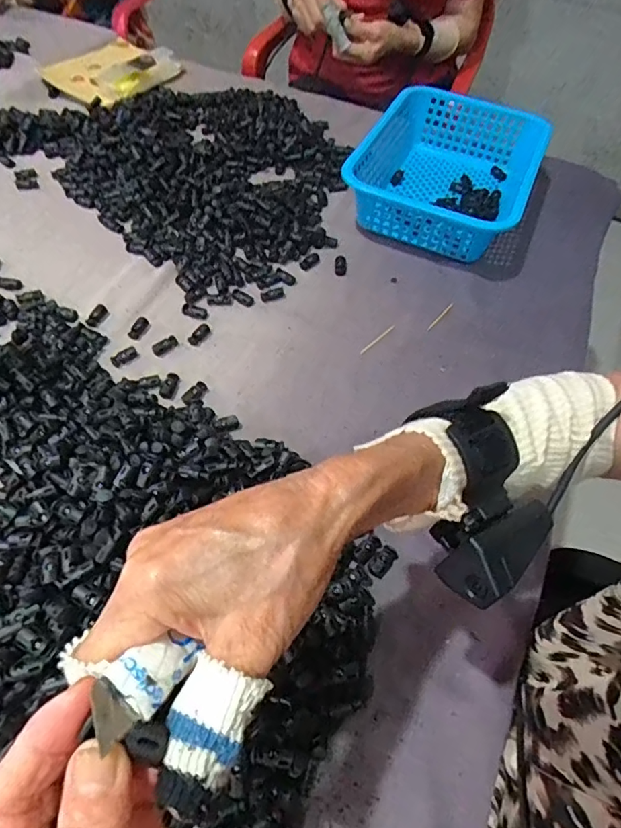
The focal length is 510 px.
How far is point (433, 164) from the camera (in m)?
0.653
